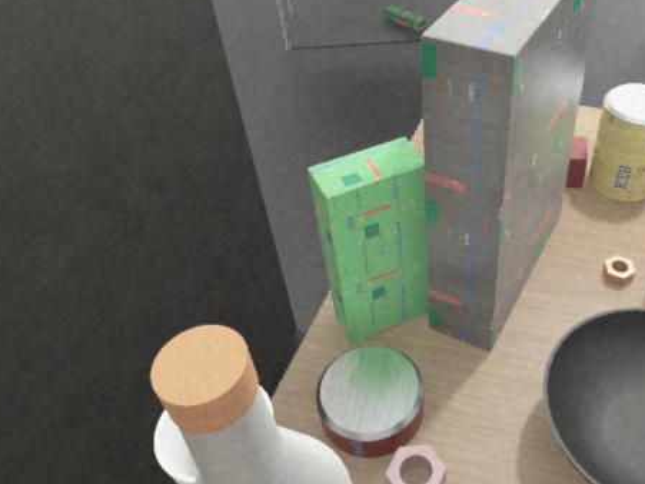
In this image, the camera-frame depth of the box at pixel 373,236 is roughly forty-nine centimetres.
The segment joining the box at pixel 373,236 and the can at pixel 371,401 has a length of thirteen centimetres.
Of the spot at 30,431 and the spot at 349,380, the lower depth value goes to the spot at 349,380.
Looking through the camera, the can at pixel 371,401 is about forty-nine centimetres away.
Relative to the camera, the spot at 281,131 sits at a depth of two hundred five centimetres.
